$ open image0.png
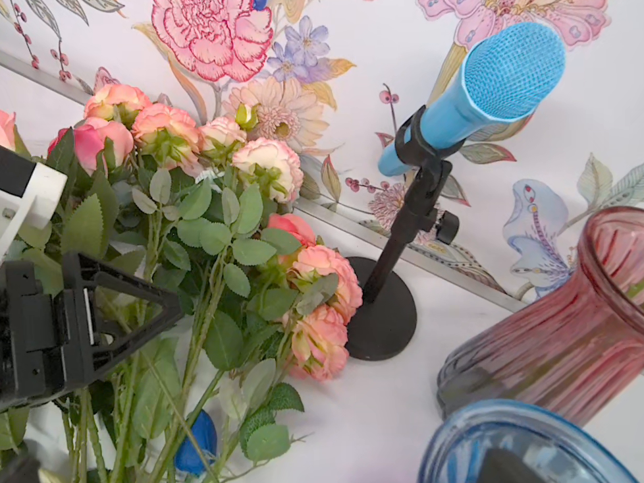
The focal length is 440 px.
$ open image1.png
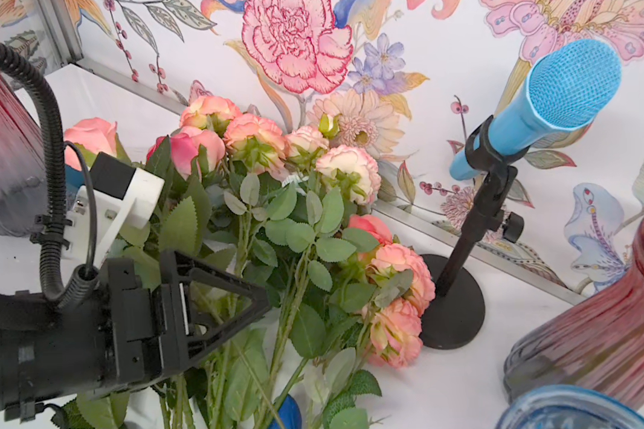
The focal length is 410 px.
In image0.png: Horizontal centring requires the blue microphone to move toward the left.
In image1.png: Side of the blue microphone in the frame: right.
